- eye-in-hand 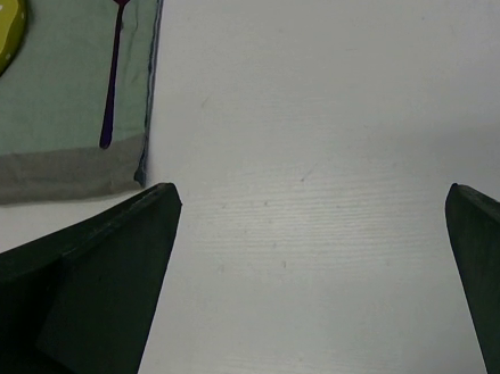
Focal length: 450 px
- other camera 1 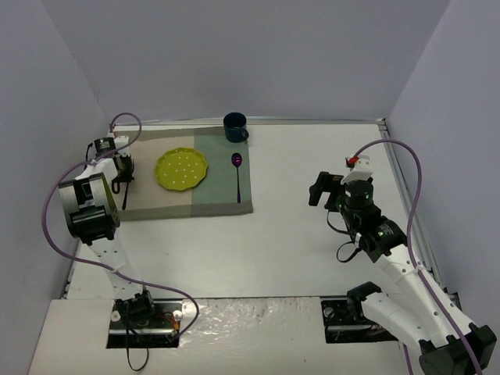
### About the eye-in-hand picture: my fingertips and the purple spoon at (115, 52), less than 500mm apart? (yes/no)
yes

